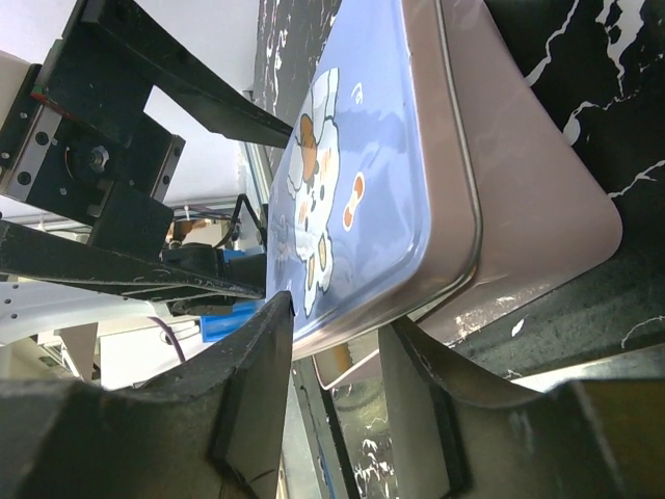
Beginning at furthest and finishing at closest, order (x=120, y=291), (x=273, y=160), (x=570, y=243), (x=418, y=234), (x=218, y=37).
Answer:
(x=218, y=37) > (x=273, y=160) > (x=120, y=291) > (x=570, y=243) > (x=418, y=234)

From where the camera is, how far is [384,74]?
10.9 centimetres

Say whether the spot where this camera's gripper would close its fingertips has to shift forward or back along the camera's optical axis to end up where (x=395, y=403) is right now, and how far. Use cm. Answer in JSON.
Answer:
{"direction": "back", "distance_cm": 4.9}

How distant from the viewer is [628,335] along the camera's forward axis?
0.389 ft

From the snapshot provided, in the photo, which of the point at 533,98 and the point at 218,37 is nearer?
the point at 533,98

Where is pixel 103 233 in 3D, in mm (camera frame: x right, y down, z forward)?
(-126, -11, 219)

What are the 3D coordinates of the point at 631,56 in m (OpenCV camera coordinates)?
(0.079, -0.053, 0.107)

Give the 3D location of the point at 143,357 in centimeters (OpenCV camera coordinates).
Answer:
(-114.8, 61.4, 241.0)

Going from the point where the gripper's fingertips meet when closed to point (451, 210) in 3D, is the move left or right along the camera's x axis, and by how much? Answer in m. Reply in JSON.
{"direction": "right", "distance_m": 0.026}

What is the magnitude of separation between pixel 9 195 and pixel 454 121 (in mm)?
191

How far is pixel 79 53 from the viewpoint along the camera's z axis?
0.188 m

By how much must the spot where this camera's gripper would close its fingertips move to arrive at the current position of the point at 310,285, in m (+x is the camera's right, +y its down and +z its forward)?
(-0.009, -0.007, 0.013)

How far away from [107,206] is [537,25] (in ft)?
0.705

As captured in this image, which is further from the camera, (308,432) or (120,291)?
(308,432)

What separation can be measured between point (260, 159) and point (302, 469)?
18.21 inches

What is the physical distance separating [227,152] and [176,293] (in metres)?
0.592

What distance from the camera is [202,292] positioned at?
0.239 metres

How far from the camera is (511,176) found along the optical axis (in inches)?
4.08

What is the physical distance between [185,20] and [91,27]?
0.414m

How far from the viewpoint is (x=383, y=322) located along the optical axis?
0.121 m

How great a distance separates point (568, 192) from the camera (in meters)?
0.110

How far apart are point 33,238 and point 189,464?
0.530 ft

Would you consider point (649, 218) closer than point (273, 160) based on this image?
Yes

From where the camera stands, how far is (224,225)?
0.861 m

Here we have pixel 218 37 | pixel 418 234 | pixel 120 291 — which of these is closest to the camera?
pixel 418 234

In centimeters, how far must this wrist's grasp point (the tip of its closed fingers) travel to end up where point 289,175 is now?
9.7

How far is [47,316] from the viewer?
0.442 metres
